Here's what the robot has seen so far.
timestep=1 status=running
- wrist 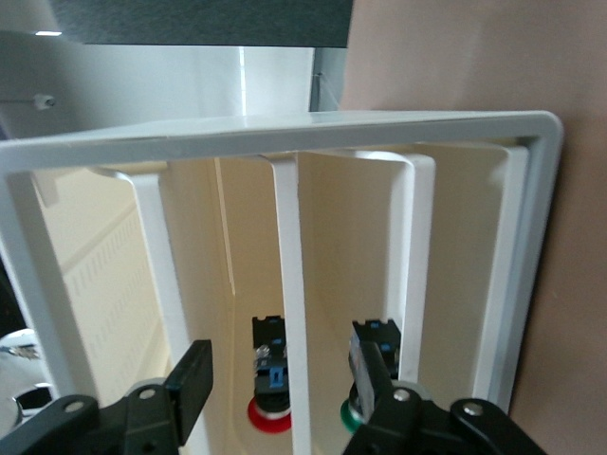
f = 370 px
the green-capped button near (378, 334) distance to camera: 239 millimeters
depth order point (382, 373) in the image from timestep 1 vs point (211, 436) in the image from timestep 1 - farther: point (211, 436) in the image from timestep 1
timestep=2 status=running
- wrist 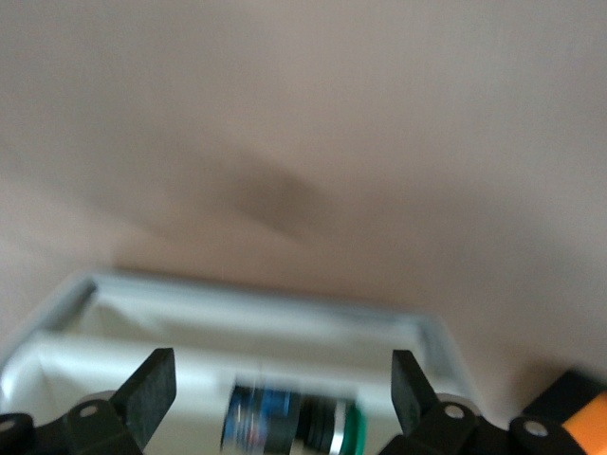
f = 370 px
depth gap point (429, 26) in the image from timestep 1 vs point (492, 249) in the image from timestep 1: 111 millimeters
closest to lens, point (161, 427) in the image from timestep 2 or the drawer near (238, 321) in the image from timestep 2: point (161, 427) in the image from timestep 2
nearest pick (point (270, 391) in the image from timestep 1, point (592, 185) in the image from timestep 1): point (592, 185) in the image from timestep 1
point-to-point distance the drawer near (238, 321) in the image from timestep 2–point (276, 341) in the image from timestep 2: 33 millimeters
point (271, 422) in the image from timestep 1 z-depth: 243 millimeters
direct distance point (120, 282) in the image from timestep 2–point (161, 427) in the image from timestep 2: 108 millimeters
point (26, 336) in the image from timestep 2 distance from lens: 212 millimeters
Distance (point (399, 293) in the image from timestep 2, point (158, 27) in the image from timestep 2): 243 millimeters
